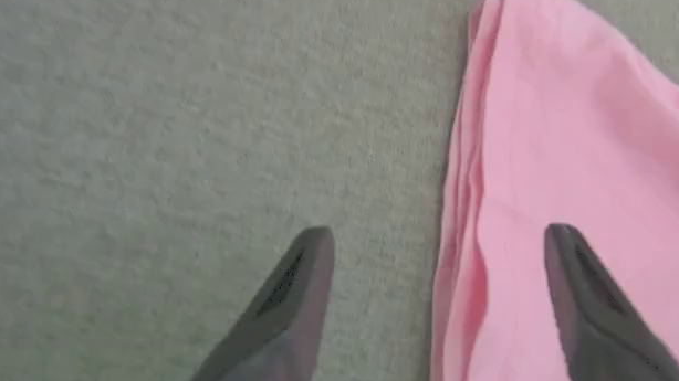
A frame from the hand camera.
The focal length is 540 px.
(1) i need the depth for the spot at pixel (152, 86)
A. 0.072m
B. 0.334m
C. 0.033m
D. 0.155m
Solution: D
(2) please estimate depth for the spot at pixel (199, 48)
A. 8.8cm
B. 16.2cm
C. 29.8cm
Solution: B
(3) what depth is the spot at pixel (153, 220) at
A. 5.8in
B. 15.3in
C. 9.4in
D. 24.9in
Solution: A
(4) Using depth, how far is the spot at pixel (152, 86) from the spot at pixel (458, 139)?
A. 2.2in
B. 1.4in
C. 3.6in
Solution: C
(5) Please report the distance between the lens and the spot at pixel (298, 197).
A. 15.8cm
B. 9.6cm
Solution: A
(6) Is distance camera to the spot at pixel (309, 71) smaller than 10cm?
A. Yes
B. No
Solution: B
